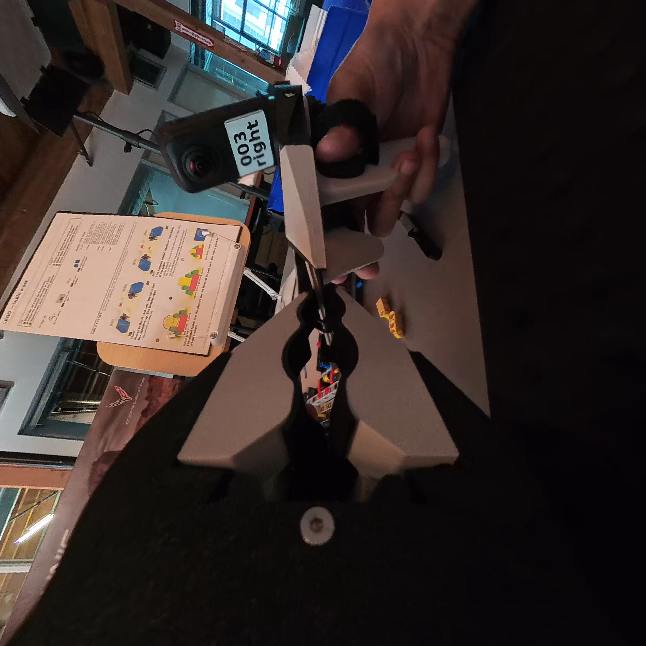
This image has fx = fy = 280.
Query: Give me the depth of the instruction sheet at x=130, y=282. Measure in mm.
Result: 572 millimeters
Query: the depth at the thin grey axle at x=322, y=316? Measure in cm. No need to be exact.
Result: 13 centimeters
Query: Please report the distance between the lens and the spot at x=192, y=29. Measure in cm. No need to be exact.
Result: 342 centimeters
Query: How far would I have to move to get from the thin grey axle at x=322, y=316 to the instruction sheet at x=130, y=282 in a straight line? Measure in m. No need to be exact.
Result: 0.59 meters
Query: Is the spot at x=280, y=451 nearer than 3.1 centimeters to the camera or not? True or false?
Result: False
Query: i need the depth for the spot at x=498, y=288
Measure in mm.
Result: 125 millimeters
